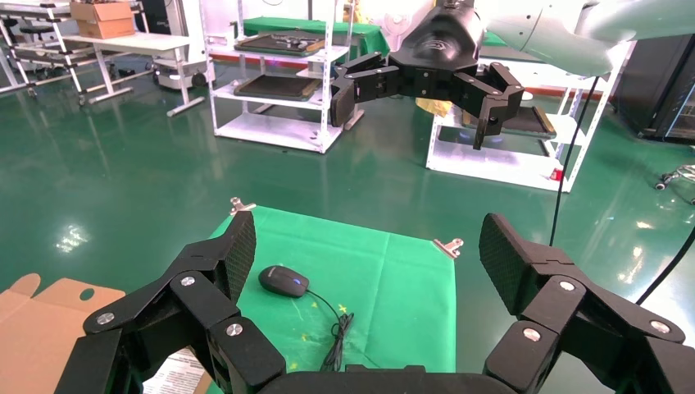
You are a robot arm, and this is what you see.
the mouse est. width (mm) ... 53
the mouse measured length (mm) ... 100
